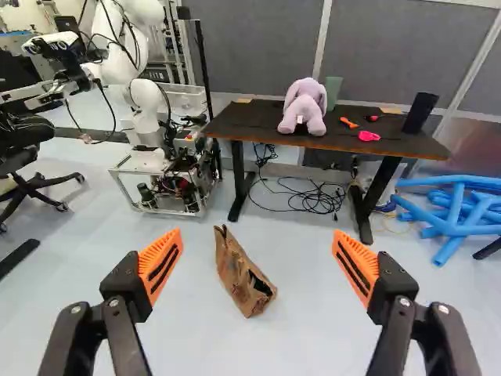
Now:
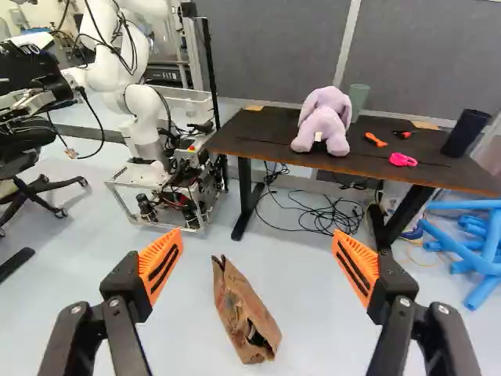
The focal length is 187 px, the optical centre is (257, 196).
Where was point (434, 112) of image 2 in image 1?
[399, 99]
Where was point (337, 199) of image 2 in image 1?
[322, 183]
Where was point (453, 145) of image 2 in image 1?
[410, 122]
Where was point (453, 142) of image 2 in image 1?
[410, 120]
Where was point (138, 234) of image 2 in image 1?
[140, 222]
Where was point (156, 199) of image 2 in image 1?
[156, 188]
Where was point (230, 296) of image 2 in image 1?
[233, 256]
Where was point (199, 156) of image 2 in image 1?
[196, 144]
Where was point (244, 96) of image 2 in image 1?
[234, 90]
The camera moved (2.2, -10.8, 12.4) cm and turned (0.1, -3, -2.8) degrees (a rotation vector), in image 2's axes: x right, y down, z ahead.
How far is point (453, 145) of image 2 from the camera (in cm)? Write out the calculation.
Same point in image 1: (410, 122)
Lens distortion: too large to triangulate
Depth by eye ≈ 73.8 cm
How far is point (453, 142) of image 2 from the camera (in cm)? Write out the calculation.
Same point in image 1: (410, 120)
Lens distortion: too large to triangulate
Depth by eye ≈ 73.5 cm
